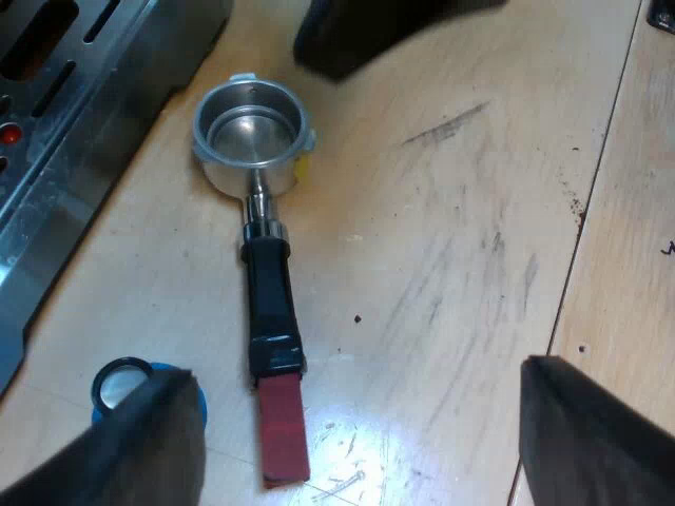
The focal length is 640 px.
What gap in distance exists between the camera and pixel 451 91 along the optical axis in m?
0.407

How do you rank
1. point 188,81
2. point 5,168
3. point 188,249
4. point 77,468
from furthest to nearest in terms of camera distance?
point 188,81 → point 188,249 → point 5,168 → point 77,468

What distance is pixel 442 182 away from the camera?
378 mm

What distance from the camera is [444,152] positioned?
38.7 cm

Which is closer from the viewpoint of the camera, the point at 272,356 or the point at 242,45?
the point at 272,356

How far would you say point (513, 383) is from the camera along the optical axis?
33.3 centimetres

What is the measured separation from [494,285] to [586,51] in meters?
0.192

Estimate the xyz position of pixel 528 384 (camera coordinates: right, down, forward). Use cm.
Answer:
(3.3, 2.1, 11.6)

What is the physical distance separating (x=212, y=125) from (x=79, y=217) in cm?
8.5

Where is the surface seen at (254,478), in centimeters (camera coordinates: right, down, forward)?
(-4.3, 9.8, 30.0)

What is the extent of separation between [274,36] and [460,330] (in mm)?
220

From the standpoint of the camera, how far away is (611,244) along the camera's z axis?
0.374 metres

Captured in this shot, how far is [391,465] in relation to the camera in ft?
1.016

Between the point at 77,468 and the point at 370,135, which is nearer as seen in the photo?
the point at 77,468

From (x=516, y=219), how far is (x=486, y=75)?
105 mm

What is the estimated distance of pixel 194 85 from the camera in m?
0.385

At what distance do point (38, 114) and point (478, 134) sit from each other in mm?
244

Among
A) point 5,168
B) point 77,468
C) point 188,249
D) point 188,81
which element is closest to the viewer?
point 77,468

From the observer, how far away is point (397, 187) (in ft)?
1.225

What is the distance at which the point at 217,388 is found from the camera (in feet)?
1.034

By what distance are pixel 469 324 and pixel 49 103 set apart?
0.237 metres

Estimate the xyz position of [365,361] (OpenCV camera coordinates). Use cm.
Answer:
(1.0, 4.7, 32.9)

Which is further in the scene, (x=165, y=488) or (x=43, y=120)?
(x=43, y=120)
